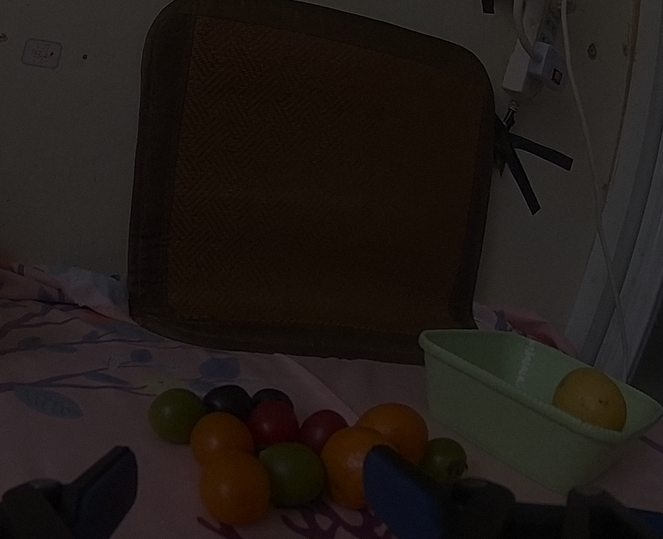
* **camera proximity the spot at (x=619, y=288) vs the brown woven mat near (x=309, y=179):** the brown woven mat near (x=309, y=179)
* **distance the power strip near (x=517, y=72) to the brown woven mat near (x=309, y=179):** 0.288 metres
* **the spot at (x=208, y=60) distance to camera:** 0.436 metres
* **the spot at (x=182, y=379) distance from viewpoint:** 0.325 metres
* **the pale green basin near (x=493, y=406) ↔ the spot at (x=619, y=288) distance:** 0.512 metres
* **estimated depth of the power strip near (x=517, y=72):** 0.563 metres
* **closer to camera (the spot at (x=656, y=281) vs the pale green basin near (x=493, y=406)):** the pale green basin near (x=493, y=406)
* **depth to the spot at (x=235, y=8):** 0.436 metres
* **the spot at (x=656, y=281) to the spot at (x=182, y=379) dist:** 0.651 metres
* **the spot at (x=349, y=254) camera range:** 0.537 metres
